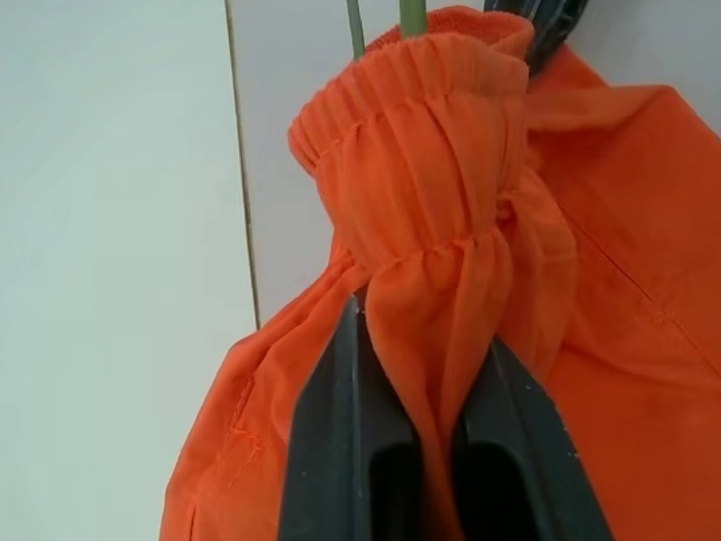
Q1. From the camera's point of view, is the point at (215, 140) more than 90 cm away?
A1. no

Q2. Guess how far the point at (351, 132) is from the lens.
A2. Close to 7.6 cm.

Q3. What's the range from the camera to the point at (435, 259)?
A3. Maybe 7.2 cm.

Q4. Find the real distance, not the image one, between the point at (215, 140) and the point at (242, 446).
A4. Looks like 35.1 cm.

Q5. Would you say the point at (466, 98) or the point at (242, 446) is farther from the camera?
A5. the point at (242, 446)

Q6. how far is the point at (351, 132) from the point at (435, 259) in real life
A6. The distance is about 2.2 cm.

